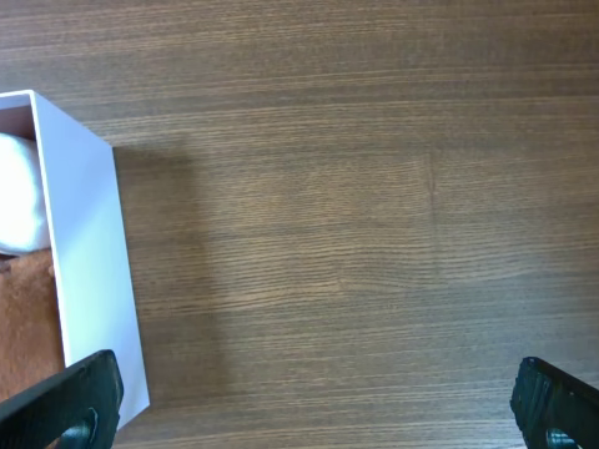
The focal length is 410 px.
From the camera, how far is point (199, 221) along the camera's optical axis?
302mm

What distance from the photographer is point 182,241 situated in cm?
30.0

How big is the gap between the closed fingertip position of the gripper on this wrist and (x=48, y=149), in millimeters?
202

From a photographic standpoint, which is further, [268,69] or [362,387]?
[268,69]

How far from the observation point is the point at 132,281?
296 millimetres

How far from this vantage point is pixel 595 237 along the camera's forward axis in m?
0.298

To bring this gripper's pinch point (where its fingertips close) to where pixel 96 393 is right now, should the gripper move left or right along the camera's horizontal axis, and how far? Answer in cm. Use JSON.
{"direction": "left", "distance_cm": 4.7}

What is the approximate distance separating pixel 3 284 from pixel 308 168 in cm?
20.0

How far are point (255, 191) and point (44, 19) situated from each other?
217 mm

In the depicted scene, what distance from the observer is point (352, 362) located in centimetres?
28.7

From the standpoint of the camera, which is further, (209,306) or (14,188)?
(209,306)

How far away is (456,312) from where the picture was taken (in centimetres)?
29.1

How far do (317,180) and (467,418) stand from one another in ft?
0.667

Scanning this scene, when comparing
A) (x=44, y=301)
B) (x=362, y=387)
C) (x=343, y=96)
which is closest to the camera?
(x=44, y=301)

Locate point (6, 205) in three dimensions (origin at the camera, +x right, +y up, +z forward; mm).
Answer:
(-161, 11, 232)

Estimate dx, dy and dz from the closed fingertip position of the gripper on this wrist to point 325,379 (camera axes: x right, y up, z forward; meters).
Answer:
(0.013, -0.075, 0.191)

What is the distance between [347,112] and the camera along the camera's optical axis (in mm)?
314

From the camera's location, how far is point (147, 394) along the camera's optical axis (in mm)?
285

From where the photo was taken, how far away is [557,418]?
3.01 inches

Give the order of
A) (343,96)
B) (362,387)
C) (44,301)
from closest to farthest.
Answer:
(44,301)
(362,387)
(343,96)

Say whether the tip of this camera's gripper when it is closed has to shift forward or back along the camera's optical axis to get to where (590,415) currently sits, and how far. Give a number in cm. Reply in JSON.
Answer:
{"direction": "back", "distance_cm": 2.7}

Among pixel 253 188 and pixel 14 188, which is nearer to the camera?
pixel 14 188

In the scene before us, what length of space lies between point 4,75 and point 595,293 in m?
0.481

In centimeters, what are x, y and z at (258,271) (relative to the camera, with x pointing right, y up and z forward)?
(-2.9, -3.4, 29.6)

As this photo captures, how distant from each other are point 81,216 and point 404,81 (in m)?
0.249

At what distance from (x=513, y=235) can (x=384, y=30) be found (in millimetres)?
192

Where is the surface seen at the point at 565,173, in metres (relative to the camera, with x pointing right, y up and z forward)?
(0.211, 0.040, 0.305)
